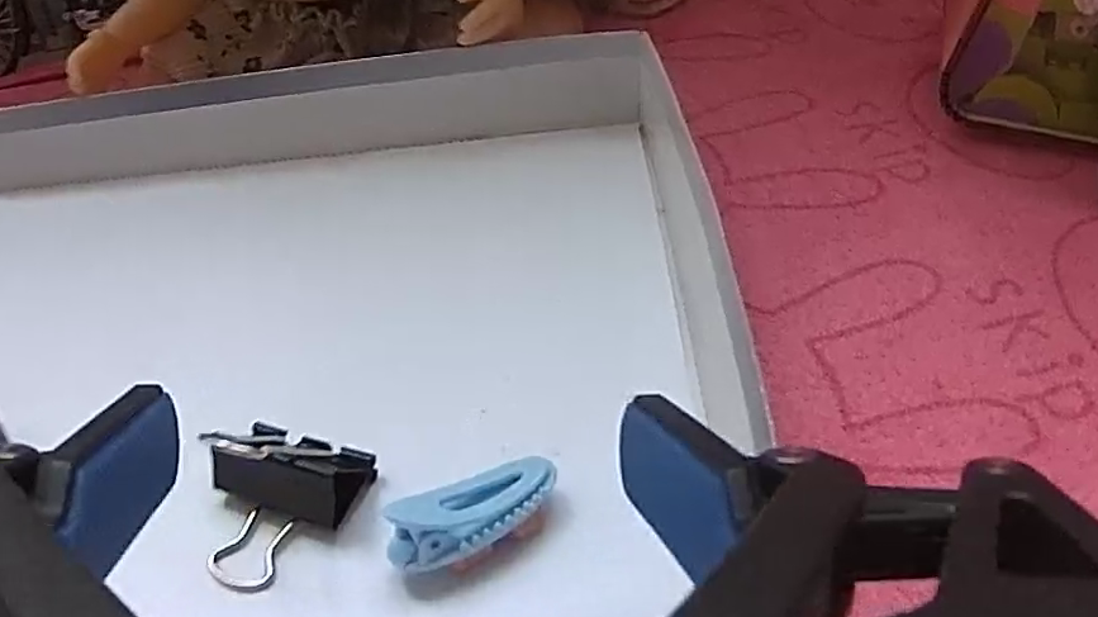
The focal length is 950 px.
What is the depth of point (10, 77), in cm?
46.1
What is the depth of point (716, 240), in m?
0.210
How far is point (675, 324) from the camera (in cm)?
23.3
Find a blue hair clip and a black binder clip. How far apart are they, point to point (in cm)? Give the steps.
Blue hair clip: pixel (471, 513), depth ≈ 18.3 cm
Black binder clip: pixel (296, 475), depth ≈ 19.8 cm
Offset in the image plane ≈ 3.7 cm
Depth offset = 19.8 - 18.3 = 1.5 cm
Distance = √(offset in the image plane² + depth offset²) = √(3.7² + 1.5²) = 4.0 cm
